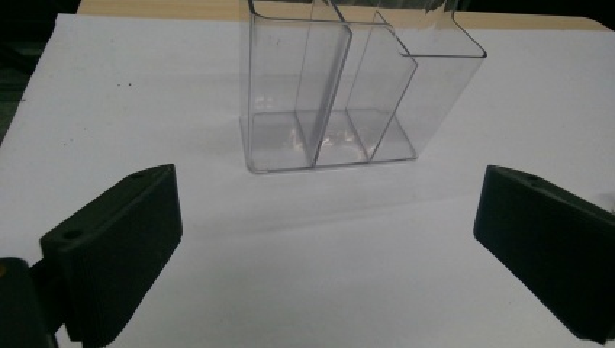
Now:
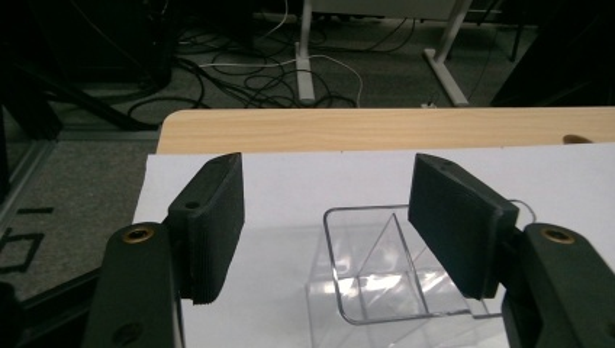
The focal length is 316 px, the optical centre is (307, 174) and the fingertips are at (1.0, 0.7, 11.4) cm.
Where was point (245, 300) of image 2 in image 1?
[173, 128]
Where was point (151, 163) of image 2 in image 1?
[63, 20]
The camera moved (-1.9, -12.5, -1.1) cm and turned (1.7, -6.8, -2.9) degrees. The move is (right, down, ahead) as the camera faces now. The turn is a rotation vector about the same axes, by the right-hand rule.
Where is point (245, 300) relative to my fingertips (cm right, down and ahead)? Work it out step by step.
In image 1: (173, 128)
Lens distortion: small
Corrected for the turn = (173, 128) rotated by (-1.7, 6.8, 2.9) degrees = (218, 134)
Disparity in y = 134 - 300 = -166 px
Pixels from centre = 134 - 174 = -40 px
Depth = (focal length · move down - pixels from centre · move ahead) / disparity = (316 · (-12.5) - (-40) · (-1.1)) / (-166) = (-3950 - 44) / (-166) = -3994 / (-166) = 24.1 cm
Right of the camera = (x - centre x) · depth / focal length = (245 - 307) · 24.1 / 316 = -4.7 cm
Down from the camera = (y - centre y) · depth / focal length = (300 - 174) · 24.1 / 316 = 9.6 cm
From the fingertips = (right, down, depth) - fingertips = (-4.7, 9.6, 24.1) - (1.0, 0.7, 11.4) = (-5.7, 8.9, 12.7) cm
If I closed now, would that point be between the fingertips? no
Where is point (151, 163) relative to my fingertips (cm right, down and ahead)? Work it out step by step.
In image 1: (63, 20)
Lens distortion: small
Corrected for the turn = (63, 20) rotated by (-1.7, 6.8, 2.9) degrees = (128, 32)
Disparity in y = 32 - 163 = -131 px
Pixels from centre = 32 - 174 = -142 px
Depth = (focal length · move down - pixels from centre · move ahead) / disparity = (316 · (-12.5) - (-142) · (-1.1)) / (-131) = (-3950 - 156.2) / (-131) = -4106.2 / (-131) = 31.3 cm
Right of the camera = (x - centre x) · depth / focal length = (151 - 307) · 31.3 / 316 = -15.5 cm
Down from the camera = (y - centre y) · depth / focal length = (163 - 174) · 31.3 / 316 = -1.1 cm
From the fingertips = (right, down, depth) - fingertips = (-15.5, -1.1, 31.3) - (1.0, 0.7, 11.4) = (-16.5, -1.8, 19.9) cm
If I closed now, would that point be between the fingertips? no
